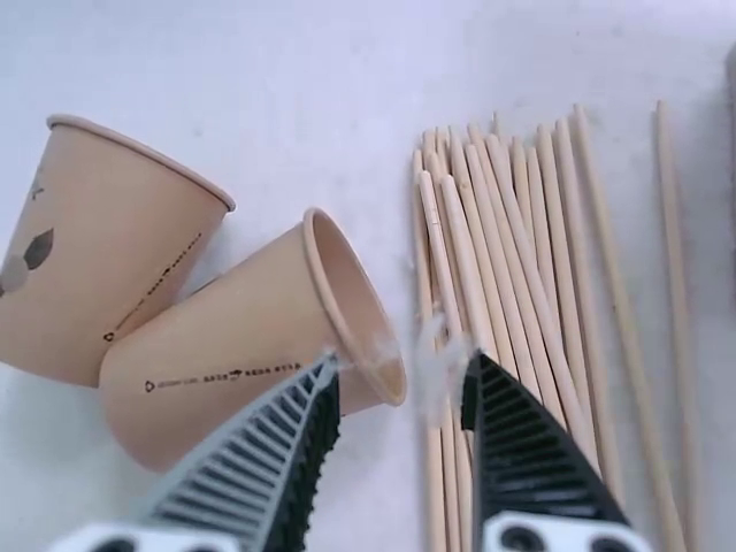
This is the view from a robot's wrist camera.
<question>From this vantage point, how far off is pixel [346, 232], in millimetres? No need to be exact. Digits only.</question>
<answer>219</answer>
<question>From the camera's viewpoint, is pixel [263, 47] closer in than pixel [87, 489]?</question>
<answer>Nope</answer>
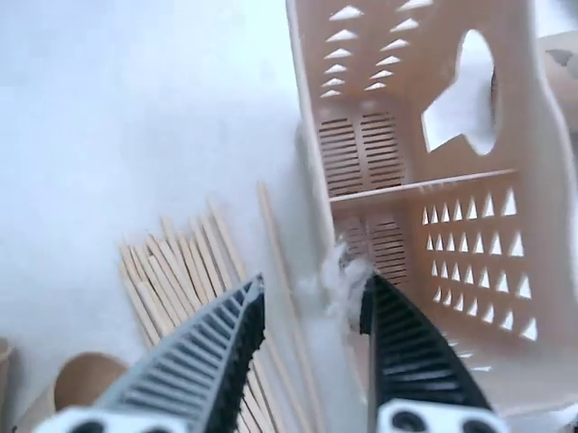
<question>From this vantage point, how far off is pixel [177, 27], in millimetres? No need to be exact. Digits only.</question>
<answer>259</answer>
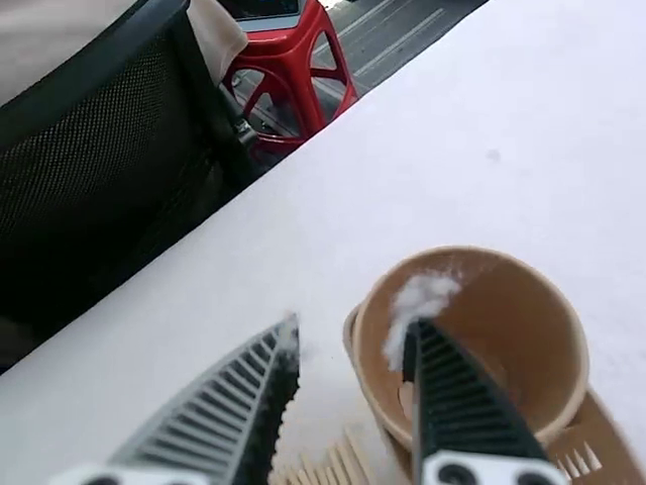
<question>From this vantage point, how far off is pixel [149, 116], in millimetres? No need to be exact. Digits only.</question>
<answer>420</answer>
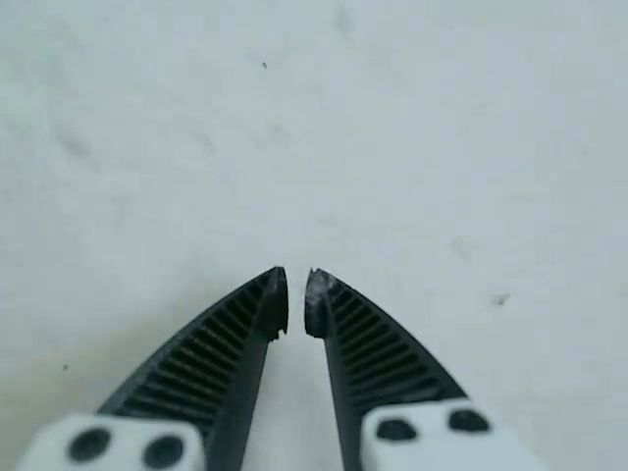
<question>From this vantage point, how far off is pixel [73, 448], in millimetres? No need to be exact. Digits only.</question>
<answer>72</answer>
